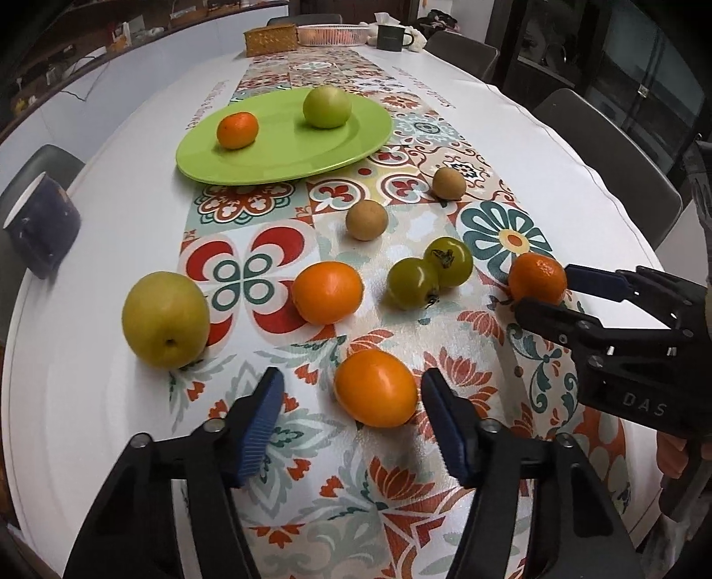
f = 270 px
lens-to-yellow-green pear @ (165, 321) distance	10 cm.
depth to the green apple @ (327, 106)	21 cm.
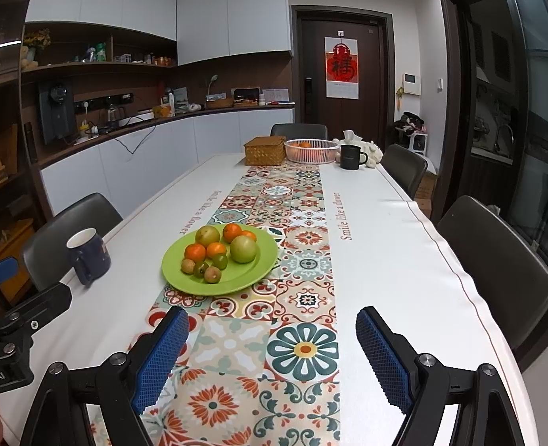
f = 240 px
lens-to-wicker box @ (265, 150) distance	102 cm.
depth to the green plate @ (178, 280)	38 cm.
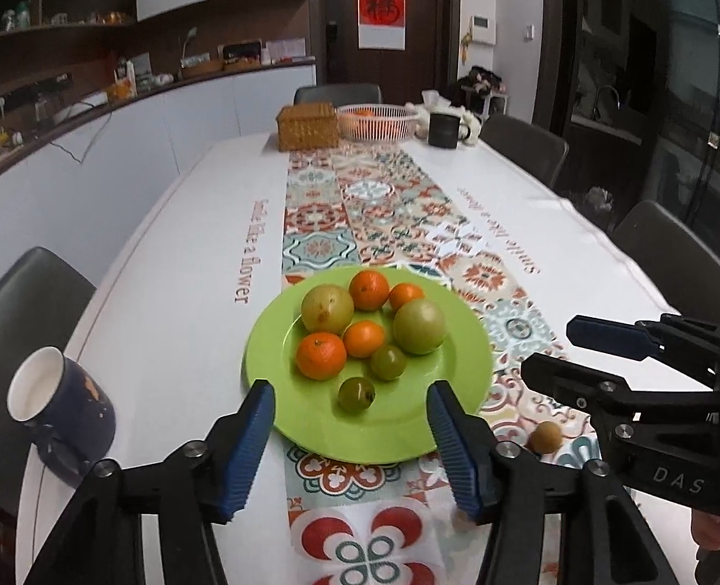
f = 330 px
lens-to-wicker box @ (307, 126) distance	76 cm.
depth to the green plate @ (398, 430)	23 cm.
